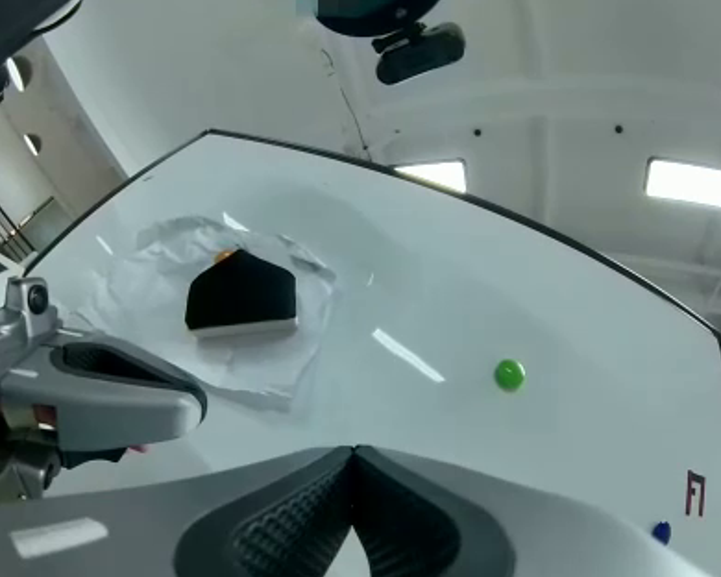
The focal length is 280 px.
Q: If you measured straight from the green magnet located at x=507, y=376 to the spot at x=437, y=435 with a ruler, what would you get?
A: Around 0.09 m
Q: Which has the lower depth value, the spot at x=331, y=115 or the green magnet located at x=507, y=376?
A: The green magnet located at x=507, y=376
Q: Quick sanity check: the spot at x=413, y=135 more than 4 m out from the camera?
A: No
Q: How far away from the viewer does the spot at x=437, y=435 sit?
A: Around 0.22 m
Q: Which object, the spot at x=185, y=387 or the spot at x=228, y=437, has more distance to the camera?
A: The spot at x=228, y=437
